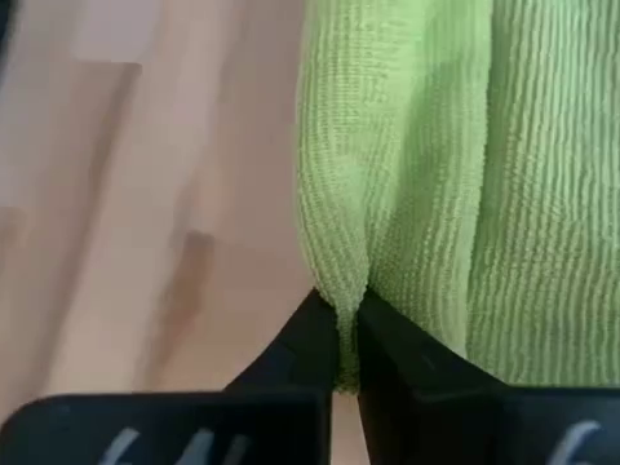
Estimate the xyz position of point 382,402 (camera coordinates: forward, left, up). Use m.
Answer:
(0.071, -0.012, -0.029)

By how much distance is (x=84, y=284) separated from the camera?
154 mm

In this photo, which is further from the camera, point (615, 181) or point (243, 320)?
point (243, 320)

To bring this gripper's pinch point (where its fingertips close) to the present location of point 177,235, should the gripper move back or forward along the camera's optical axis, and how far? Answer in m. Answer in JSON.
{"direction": "forward", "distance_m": 0.031}

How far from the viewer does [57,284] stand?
0.160 meters

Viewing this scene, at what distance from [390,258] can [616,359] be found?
0.052 meters

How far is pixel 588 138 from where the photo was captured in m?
0.096

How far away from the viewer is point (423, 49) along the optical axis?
11.1 cm

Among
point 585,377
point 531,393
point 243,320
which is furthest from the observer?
point 243,320

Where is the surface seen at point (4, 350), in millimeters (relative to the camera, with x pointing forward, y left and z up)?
(167, 125, -48)

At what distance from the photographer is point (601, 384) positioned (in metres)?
0.089

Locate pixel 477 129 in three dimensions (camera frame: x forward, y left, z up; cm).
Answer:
(10.1, -4.0, 2.5)

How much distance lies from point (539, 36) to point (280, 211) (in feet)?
0.260

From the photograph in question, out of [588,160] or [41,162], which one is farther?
[41,162]

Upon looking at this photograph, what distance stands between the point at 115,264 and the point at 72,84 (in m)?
0.084

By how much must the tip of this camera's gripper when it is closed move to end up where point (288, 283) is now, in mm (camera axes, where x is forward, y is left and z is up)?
(12, 14, 4)

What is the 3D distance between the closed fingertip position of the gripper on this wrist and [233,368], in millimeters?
41

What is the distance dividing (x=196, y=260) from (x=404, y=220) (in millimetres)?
68

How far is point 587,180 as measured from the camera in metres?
0.095

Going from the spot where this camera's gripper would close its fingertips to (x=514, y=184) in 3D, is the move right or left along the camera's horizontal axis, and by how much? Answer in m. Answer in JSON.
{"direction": "right", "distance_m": 0.039}

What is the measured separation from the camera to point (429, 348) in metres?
0.072

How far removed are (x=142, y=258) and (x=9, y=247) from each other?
0.077 m

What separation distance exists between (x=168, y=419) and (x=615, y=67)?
116 mm

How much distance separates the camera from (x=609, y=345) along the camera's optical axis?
9.0 centimetres

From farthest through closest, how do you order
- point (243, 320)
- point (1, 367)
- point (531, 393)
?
point (1, 367) > point (243, 320) > point (531, 393)

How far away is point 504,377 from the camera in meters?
0.096

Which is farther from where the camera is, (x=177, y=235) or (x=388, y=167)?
(x=177, y=235)
